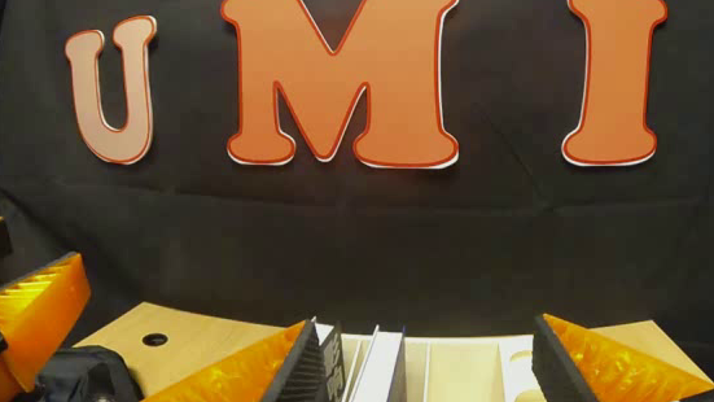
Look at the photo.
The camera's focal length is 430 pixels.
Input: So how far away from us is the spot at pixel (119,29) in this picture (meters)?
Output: 0.624
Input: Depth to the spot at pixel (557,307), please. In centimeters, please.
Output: 66.1
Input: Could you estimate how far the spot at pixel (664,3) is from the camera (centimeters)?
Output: 41.6
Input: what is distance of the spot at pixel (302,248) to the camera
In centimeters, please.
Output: 71.1
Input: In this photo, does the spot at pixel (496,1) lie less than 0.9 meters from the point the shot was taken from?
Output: yes
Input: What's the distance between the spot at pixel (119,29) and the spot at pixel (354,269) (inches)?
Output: 26.0
